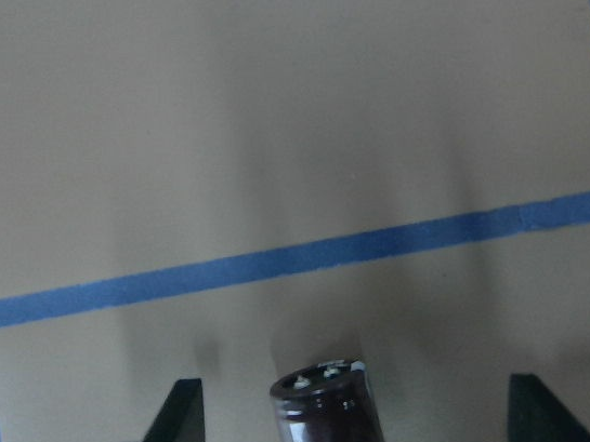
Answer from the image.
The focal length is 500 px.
The capacitor located at column 327, row 415 — depth?
It's about 142 mm away.
In this picture, how far from the camera is pixel column 55, row 371?
It's about 179 mm away.
Looking at this photo, what's the depth of pixel column 146, row 212?
Looks like 177 mm.
Report the point-to-point distance between pixel column 55, row 371 and the capacitor located at column 327, row 415.
Approximately 99 mm.
How far from the camera would you say pixel column 69, row 156 is?
Looks like 181 mm.
Work out how far pixel column 485, row 149 is from the camera's viewpoint.
Around 165 mm.
Find the distance between pixel column 59, row 35 and the camera.
I'd say 183 mm.
How far back from the lens is pixel column 555, row 147?
The depth is 163 mm.
